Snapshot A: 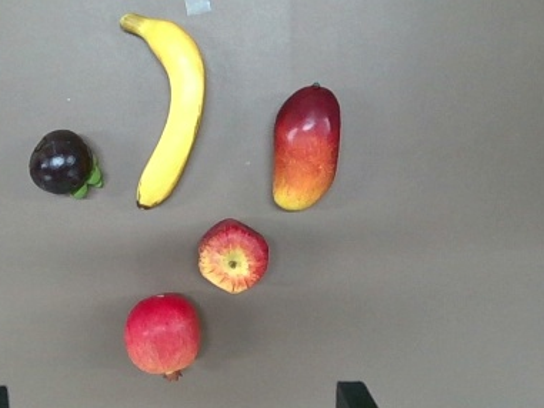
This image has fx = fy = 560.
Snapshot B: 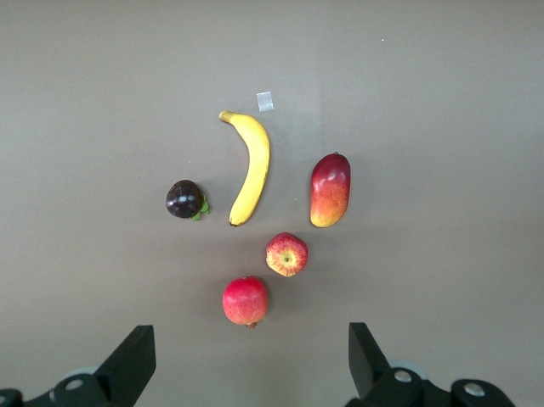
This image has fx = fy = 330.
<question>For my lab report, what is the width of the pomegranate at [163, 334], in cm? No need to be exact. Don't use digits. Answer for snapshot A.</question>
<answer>Eight centimetres.</answer>
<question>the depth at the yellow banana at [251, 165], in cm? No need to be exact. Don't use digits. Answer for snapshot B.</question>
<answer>Fifty-three centimetres.</answer>
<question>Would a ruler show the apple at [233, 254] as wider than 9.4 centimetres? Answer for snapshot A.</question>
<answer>No.</answer>
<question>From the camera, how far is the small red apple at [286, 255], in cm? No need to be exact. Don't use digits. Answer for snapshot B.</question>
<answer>Fifty-two centimetres.</answer>
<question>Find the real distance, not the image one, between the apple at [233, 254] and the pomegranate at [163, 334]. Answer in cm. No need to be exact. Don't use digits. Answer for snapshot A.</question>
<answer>Ten centimetres.</answer>
